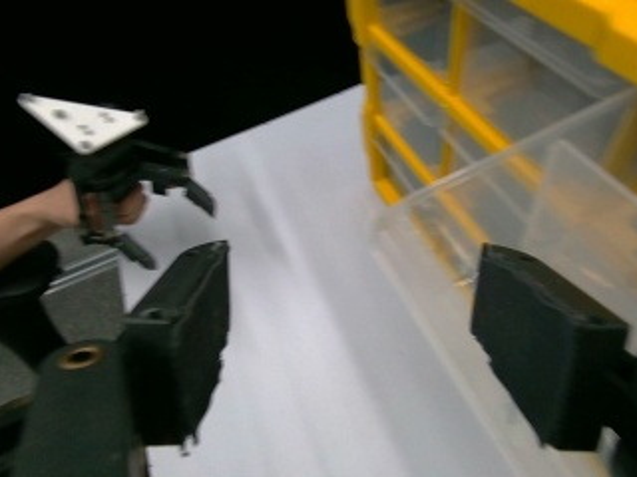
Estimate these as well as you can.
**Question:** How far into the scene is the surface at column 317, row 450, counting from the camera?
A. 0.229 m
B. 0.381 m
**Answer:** B.

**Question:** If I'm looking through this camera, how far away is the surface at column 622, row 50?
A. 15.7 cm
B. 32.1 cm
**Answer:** A.

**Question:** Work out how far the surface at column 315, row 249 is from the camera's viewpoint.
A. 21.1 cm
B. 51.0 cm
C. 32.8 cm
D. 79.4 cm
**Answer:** B.

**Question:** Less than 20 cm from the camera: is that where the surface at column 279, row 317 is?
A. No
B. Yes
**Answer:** A.

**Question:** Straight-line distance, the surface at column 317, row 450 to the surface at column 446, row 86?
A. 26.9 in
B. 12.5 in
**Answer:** B.

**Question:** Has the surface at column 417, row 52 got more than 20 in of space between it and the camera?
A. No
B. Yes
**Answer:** A.

